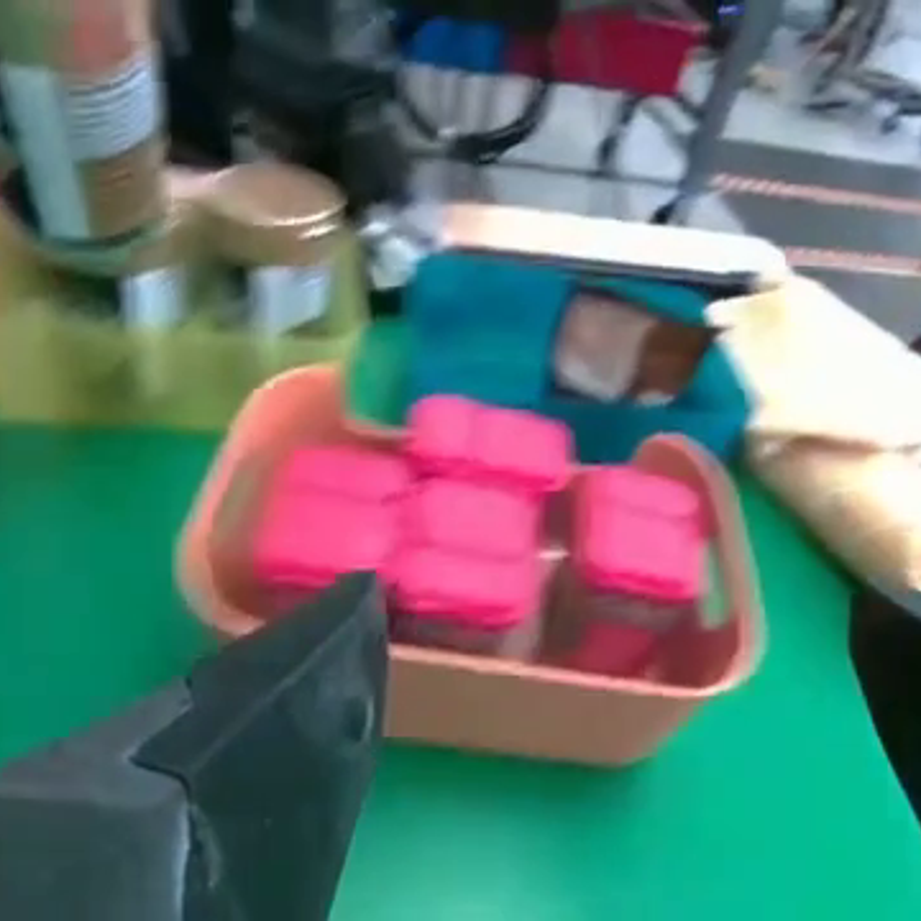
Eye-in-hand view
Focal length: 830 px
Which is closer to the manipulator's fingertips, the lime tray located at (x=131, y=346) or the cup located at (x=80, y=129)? the cup
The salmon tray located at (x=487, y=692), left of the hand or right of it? left
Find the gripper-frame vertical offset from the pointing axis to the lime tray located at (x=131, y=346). down 1.0 inches
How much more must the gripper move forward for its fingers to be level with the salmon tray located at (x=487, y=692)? about 5.6 inches
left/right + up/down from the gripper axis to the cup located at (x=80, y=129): left 6.6 inches, then up 2.6 inches
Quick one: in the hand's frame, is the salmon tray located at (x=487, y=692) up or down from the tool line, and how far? down 4.6 inches
